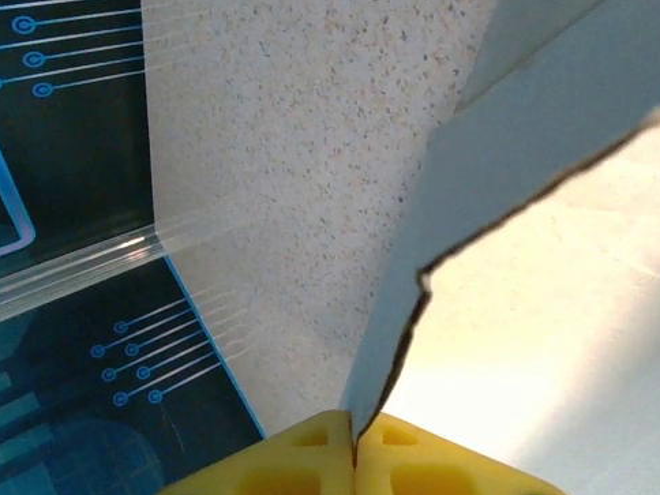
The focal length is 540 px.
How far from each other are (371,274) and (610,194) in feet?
0.501

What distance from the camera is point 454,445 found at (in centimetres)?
7.6

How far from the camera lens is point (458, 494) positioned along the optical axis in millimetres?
71

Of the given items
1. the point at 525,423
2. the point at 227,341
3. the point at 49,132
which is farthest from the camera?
the point at 227,341

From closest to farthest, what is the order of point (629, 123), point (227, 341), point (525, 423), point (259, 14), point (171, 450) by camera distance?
1. point (629, 123)
2. point (525, 423)
3. point (259, 14)
4. point (227, 341)
5. point (171, 450)

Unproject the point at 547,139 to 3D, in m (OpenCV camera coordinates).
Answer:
(0.066, -0.033, 0.160)

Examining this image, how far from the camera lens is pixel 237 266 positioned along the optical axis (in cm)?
49.0

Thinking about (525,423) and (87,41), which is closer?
(525,423)

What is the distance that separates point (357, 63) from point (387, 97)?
2.2 centimetres

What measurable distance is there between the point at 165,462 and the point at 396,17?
2.110 ft

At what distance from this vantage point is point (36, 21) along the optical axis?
448mm

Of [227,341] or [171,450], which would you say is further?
[171,450]

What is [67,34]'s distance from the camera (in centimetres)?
47.2

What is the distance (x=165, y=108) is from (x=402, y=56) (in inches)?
13.50

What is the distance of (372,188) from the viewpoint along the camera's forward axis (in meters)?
0.258

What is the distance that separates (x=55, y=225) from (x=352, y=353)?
50.3 cm

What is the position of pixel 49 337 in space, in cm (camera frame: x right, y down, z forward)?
(-37.2, 12.0, 71.9)

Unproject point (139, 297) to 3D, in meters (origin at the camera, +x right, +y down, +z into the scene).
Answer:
(-0.273, 0.072, 0.777)

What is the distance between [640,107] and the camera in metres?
0.137

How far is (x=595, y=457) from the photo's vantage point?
0.204 metres

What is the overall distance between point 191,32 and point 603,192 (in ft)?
1.025

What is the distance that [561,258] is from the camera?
0.176 meters
